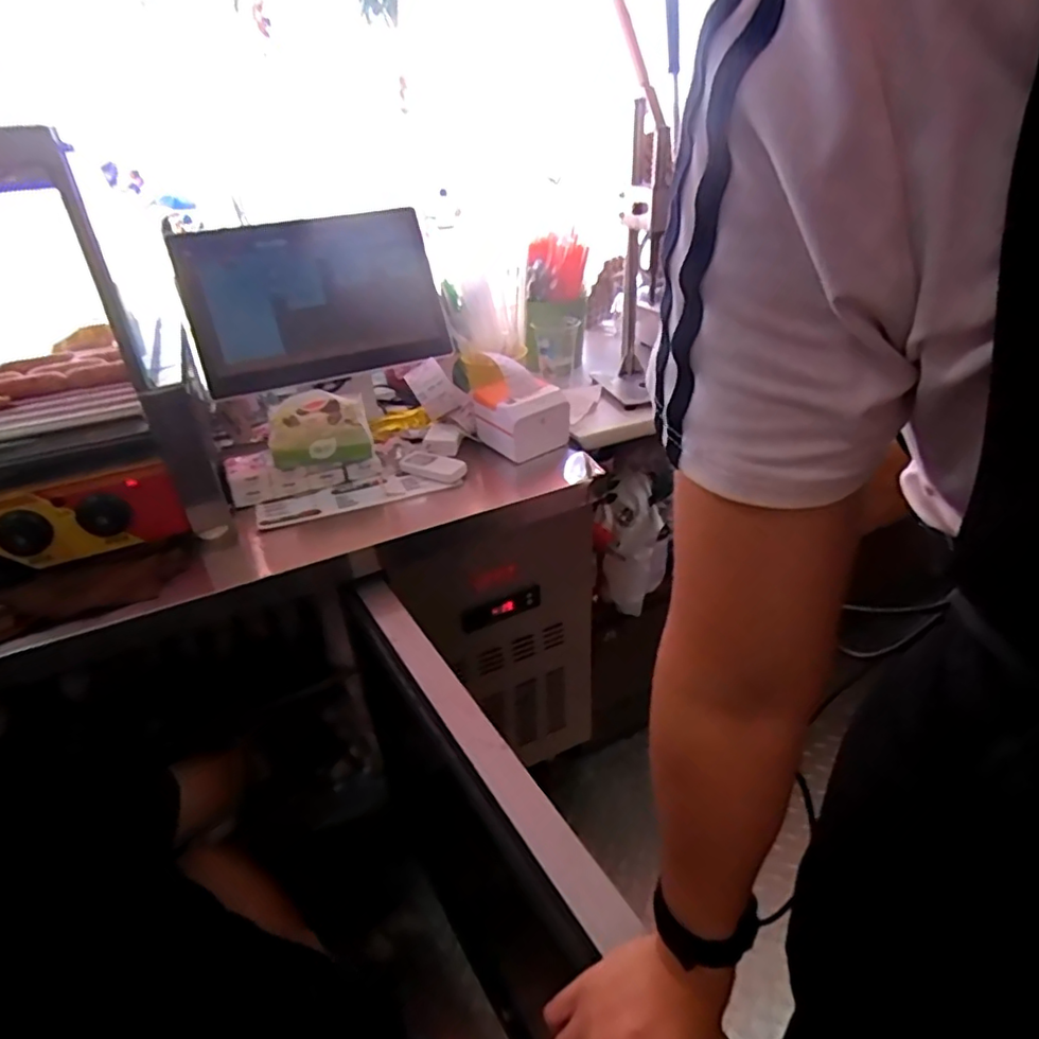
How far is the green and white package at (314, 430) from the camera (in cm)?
91.4
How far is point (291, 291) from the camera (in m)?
0.973
